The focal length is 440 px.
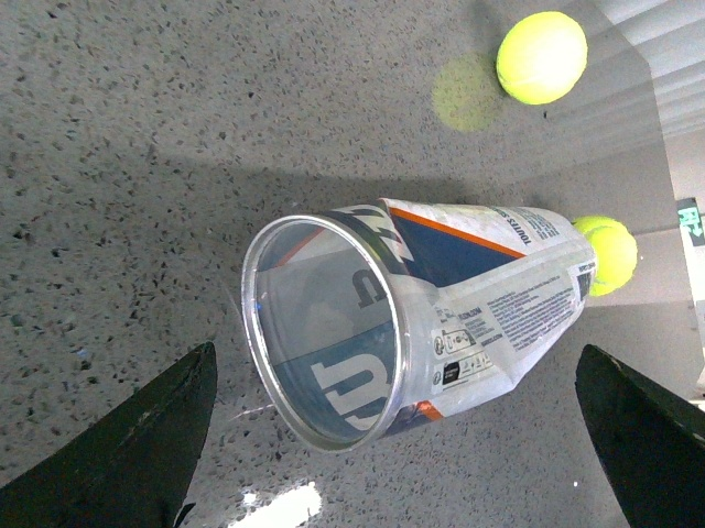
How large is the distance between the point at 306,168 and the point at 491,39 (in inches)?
10.43

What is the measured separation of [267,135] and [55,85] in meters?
0.077

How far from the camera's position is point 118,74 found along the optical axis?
14.5 centimetres

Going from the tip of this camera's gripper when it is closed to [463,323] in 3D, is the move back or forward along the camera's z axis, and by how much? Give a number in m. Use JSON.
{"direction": "forward", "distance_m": 0.042}

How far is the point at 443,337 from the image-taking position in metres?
0.133

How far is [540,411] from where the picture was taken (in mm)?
342

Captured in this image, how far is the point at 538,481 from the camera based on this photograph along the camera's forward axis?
0.324 m

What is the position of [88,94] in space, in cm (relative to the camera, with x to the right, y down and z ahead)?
(-8.3, -5.6, 13.7)

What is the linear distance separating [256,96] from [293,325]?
3.85 inches

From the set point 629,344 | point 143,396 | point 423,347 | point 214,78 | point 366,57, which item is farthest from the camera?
point 629,344

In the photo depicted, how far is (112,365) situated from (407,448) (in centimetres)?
15.0

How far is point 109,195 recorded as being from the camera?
13.8 centimetres

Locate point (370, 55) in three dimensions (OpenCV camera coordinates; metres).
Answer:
(0.010, -0.121, 0.245)

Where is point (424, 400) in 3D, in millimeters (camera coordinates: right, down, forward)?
(22, 39, 130)

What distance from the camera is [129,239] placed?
0.460 ft

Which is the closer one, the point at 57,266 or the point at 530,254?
the point at 57,266

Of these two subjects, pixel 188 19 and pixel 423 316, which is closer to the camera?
pixel 423 316

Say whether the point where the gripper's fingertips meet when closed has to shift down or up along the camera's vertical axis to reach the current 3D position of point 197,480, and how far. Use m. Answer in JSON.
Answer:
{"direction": "down", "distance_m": 0.049}

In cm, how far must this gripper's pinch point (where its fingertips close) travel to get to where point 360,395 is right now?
5.4

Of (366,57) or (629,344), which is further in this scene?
(629,344)

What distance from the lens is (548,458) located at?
34.1 cm

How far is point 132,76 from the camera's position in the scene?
148 mm

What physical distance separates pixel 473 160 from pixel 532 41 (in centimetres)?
10.1

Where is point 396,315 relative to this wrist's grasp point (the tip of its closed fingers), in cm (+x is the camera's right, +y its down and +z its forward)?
(0.3, -0.9, 1.6)

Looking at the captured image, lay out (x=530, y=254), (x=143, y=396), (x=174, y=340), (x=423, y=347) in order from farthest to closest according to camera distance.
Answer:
(x=530, y=254), (x=174, y=340), (x=423, y=347), (x=143, y=396)

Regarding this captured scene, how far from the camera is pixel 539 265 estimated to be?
198 mm

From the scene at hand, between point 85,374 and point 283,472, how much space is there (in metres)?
0.083
